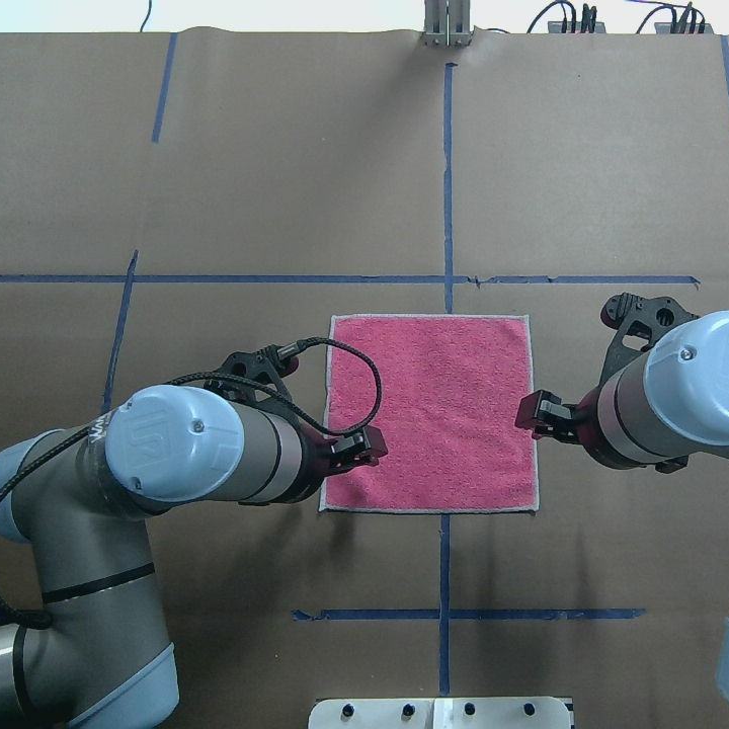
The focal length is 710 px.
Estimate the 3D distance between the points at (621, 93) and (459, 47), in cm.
24.2
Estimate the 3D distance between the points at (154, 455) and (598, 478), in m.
0.507
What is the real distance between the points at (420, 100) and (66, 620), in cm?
77.9
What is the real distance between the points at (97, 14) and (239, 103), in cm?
43.0
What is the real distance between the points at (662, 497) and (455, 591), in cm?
25.5
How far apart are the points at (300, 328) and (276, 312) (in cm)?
4.1
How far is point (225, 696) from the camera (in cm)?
72.8
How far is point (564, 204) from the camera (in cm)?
93.9
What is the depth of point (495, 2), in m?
1.204
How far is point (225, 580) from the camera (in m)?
0.764
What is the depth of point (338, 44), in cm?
103.2
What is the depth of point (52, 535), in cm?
48.6
